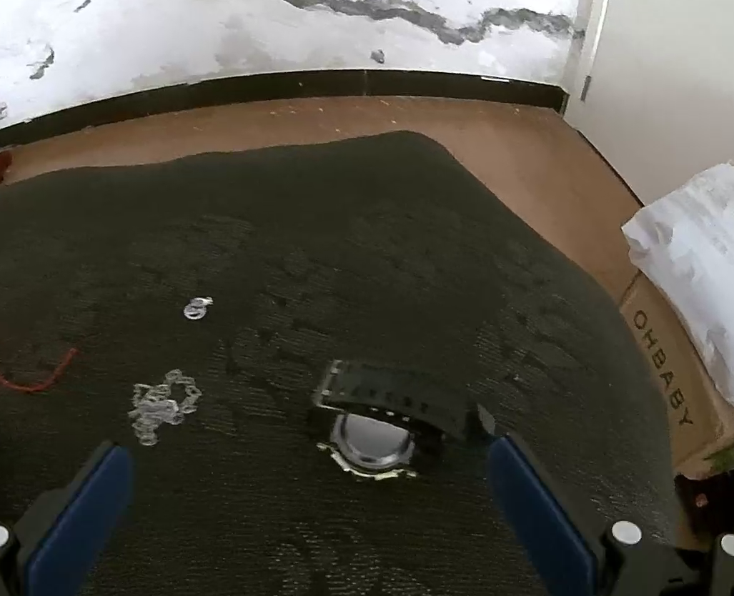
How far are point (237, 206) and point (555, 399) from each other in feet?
0.888

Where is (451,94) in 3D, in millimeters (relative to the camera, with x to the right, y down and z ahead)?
(331, -757, 1499)

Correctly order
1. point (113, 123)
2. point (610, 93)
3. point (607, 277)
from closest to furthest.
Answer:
point (607, 277) → point (610, 93) → point (113, 123)

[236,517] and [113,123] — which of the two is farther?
[113,123]

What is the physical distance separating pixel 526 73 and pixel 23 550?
180.8 cm

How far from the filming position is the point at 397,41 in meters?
1.334

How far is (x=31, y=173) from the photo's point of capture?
1.145 metres

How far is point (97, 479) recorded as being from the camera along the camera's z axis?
0.260 ft

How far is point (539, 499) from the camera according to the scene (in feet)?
0.274

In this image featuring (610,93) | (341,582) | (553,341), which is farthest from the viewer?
(610,93)

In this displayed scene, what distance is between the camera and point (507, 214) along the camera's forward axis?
1.154 feet

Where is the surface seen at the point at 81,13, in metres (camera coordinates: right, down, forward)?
(-0.909, -0.989, 1.006)

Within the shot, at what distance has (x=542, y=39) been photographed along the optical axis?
4.427ft

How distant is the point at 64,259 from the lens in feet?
0.944

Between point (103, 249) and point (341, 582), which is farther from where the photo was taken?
point (103, 249)

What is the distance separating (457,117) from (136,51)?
3.720 ft

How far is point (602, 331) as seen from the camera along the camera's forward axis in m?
0.281

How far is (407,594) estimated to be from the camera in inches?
6.60

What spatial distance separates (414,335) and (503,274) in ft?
0.295

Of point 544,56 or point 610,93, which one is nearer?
point 610,93

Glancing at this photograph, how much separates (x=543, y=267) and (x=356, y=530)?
22.9cm

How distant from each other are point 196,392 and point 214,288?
0.078m

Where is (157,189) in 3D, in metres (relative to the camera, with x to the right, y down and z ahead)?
(-0.183, -0.099, 0.349)
